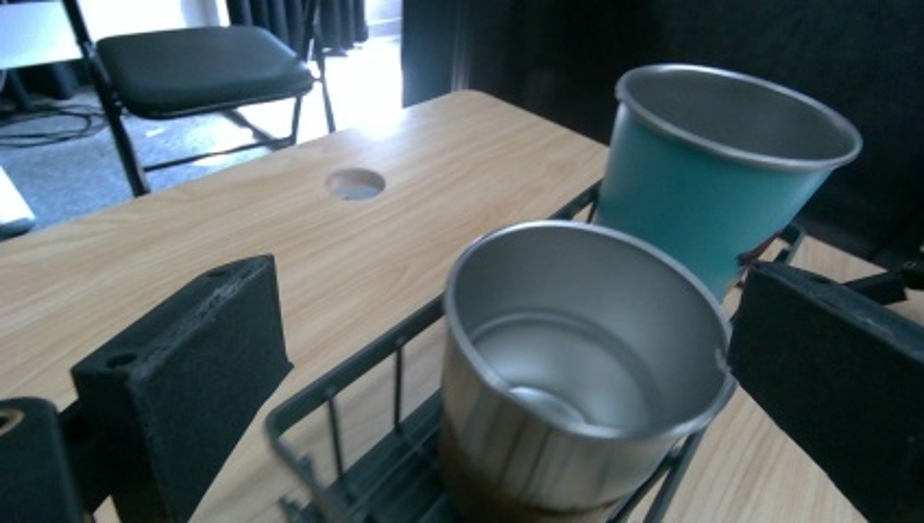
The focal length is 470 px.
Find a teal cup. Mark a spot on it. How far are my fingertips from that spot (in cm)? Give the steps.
Where the fingertips would meet: pixel (505, 288), depth ~ 11.2 cm
Teal cup: pixel (735, 166), depth ~ 15.0 cm
Ahead = object depth - fingertip depth = 15.0 - 11.2 = 3.8 cm
Right of the fingertips ~ 7.8 cm
Down from the fingertips ~ -3.7 cm
Total distance = sqrt(ahead**2 + right**2 + down**2) = sqrt(3.8**2 + 7.8**2 + (-3.7)**2) = 9.4 cm
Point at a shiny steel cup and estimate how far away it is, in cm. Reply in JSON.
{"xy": [585, 375], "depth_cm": 18.5}
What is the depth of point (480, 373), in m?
0.11
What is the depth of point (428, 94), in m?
1.46
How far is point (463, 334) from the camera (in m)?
0.11
